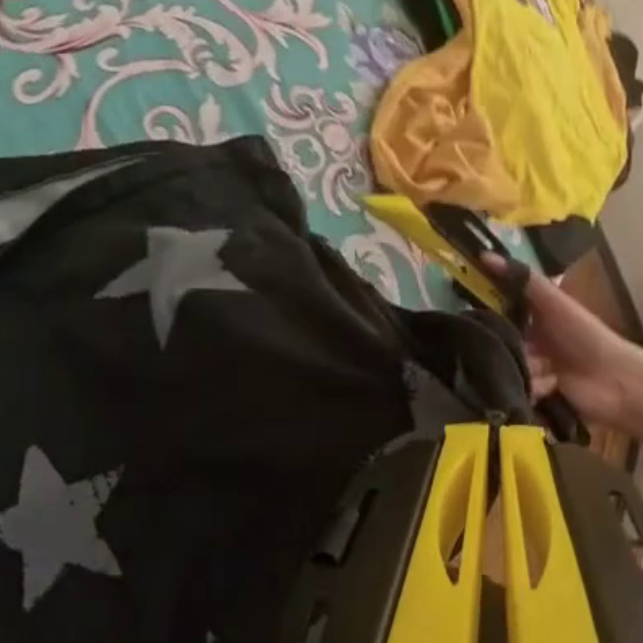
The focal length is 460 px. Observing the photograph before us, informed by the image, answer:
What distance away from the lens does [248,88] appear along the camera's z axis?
401mm

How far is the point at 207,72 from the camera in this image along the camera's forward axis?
38.0 cm

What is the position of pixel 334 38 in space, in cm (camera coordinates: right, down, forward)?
(-1.1, -31.2, 48.2)

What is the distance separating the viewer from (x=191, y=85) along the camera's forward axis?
1.214 feet

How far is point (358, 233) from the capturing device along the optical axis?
0.42m

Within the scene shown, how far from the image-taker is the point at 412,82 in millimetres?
501

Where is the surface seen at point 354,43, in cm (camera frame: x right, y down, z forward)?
(1.1, -31.9, 49.9)

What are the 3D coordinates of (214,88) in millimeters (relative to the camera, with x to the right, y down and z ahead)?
(-102, -194, 381)

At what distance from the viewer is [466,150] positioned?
1.622 feet

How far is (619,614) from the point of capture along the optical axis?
51 millimetres

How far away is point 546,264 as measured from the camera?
58.2 centimetres

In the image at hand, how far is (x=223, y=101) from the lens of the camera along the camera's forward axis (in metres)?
0.38
